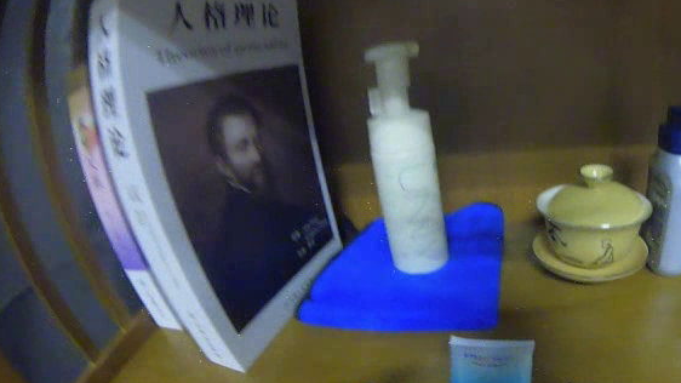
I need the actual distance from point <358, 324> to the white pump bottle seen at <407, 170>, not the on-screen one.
120 millimetres
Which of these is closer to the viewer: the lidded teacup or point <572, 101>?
the lidded teacup
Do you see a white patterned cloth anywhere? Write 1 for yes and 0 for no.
0
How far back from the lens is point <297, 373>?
220 millimetres
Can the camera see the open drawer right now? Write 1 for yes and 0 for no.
0
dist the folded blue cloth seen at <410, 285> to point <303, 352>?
88 millimetres
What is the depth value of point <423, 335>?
229 millimetres
